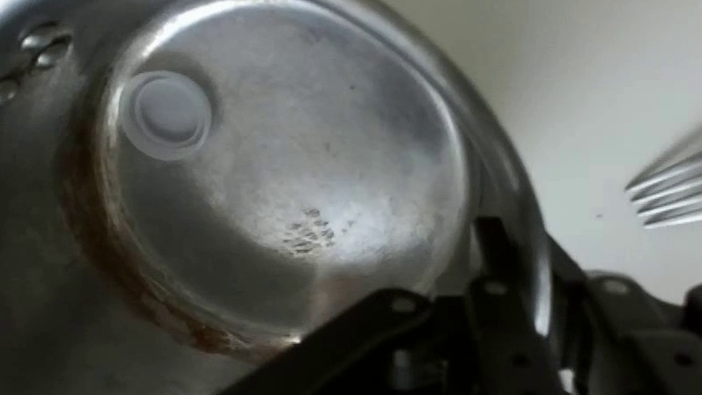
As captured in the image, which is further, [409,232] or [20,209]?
[409,232]

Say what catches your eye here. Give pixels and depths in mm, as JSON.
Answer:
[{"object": "brown stain", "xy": [124, 283], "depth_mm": 232}]

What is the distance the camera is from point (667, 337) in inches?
3.94

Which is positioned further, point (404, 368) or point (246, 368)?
point (246, 368)

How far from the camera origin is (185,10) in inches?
7.91

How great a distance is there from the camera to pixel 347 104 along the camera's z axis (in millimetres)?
212

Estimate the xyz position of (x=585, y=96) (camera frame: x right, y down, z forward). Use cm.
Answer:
(7.6, -3.3, 20.5)

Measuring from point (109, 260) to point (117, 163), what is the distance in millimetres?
34

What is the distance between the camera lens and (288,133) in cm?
21.9

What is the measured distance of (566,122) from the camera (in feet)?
0.687

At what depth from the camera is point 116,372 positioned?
21.3 cm

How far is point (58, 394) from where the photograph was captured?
19.6cm

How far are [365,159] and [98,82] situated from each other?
8.8cm

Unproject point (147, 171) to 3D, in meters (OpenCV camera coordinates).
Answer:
(-0.070, -0.009, 0.227)

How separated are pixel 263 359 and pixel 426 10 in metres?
0.137

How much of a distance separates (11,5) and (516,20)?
5.41 inches

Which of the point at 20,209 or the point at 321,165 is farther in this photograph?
the point at 321,165

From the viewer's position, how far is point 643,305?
118 mm
